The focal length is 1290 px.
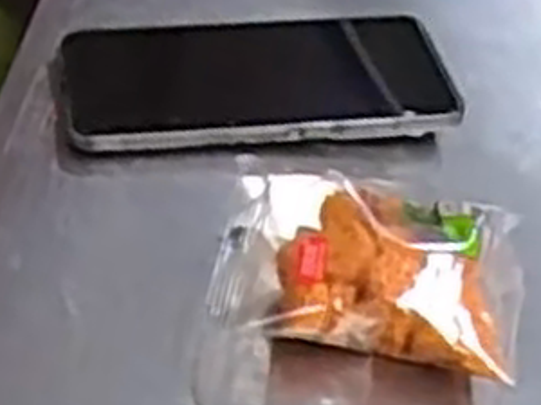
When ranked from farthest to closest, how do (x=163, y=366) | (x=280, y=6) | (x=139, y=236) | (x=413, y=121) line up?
(x=280, y=6)
(x=413, y=121)
(x=139, y=236)
(x=163, y=366)

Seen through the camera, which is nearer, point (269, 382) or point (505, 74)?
point (269, 382)

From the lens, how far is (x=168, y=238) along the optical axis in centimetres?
47.2

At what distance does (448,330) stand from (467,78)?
0.174 m

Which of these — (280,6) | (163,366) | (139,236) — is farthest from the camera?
(280,6)

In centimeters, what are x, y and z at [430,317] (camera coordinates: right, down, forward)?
(5.2, 3.8, 42.3)

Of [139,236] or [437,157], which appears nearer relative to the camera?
[139,236]

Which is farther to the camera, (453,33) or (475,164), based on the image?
(453,33)

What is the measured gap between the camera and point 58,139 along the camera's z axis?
19.67 inches

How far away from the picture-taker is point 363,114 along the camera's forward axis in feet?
1.711

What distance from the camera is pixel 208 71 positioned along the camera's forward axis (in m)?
0.531

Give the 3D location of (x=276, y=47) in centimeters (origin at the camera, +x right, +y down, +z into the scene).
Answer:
(0.3, -6.6, 54.9)

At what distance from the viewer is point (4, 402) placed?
402 mm

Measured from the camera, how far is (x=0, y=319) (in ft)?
1.408

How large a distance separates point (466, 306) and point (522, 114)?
0.500 ft

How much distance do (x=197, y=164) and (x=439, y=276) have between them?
114mm

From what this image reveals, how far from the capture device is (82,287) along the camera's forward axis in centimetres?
44.8

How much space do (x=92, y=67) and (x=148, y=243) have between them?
0.095 metres

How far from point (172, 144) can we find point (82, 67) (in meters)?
0.057

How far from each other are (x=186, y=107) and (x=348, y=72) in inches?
2.99

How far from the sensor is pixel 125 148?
1.634 ft

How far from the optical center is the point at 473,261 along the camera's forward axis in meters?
0.443

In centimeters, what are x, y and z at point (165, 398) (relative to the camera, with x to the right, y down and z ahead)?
(-3.4, 6.3, 41.7)
